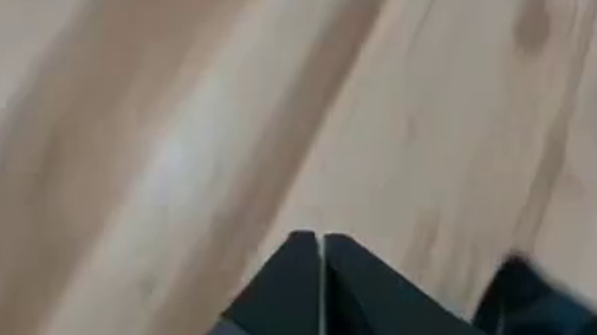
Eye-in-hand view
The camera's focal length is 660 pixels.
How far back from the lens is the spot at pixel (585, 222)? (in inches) Around 10.8 inches
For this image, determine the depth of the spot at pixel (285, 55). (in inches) Around 9.0 inches
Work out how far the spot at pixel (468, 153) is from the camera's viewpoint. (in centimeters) Around 25.5 centimeters
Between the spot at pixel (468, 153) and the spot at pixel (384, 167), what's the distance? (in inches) Around 1.5 inches
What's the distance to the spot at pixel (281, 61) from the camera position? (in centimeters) Around 22.8 centimeters
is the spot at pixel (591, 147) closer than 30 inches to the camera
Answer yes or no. Yes
